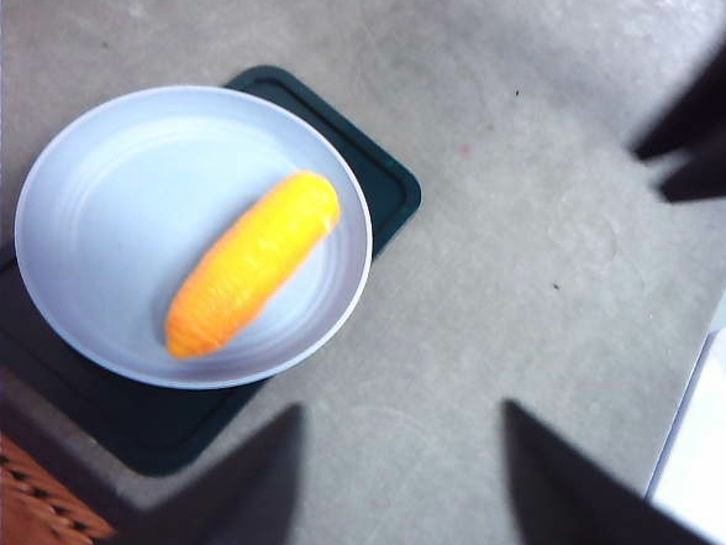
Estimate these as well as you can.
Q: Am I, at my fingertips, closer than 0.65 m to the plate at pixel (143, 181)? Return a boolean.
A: true
